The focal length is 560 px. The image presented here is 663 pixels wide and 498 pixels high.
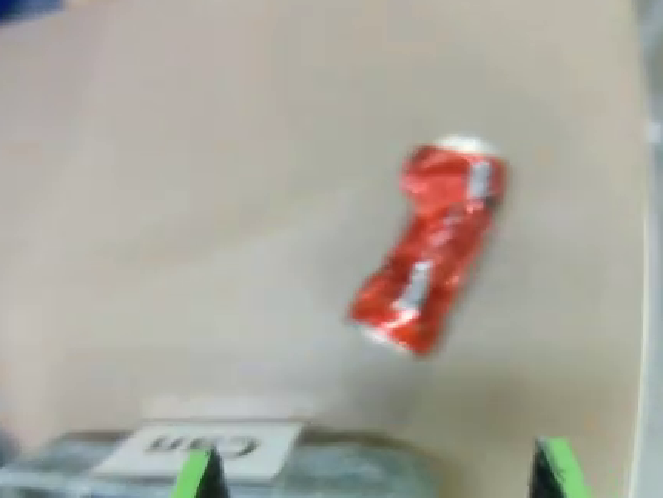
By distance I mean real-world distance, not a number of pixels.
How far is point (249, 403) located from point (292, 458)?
0.180 ft

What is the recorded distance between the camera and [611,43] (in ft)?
1.118

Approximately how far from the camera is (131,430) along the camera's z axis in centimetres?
36.3

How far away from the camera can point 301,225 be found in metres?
0.360

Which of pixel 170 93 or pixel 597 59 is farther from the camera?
pixel 170 93

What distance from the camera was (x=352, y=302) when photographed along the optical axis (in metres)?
0.348

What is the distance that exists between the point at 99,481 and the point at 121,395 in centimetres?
9.4

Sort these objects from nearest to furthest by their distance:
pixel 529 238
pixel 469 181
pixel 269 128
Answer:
pixel 469 181
pixel 529 238
pixel 269 128

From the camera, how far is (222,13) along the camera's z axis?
39.2 centimetres

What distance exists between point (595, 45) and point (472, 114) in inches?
4.17

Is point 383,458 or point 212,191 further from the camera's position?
point 212,191

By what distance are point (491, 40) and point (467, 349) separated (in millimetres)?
207

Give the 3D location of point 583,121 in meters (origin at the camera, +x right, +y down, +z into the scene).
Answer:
(0.164, -0.087, 0.339)

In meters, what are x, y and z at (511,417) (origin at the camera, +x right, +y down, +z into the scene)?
(0.111, 0.103, 0.325)

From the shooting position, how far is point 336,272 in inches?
13.88

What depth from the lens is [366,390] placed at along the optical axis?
341 mm

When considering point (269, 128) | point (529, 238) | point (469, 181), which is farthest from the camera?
point (269, 128)

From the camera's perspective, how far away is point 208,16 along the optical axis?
394 mm

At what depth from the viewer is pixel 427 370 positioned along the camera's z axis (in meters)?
0.336

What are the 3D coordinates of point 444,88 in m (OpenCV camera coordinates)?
(0.073, -0.107, 0.356)

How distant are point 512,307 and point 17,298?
0.362 m

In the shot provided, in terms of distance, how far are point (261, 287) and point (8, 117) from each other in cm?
27.5
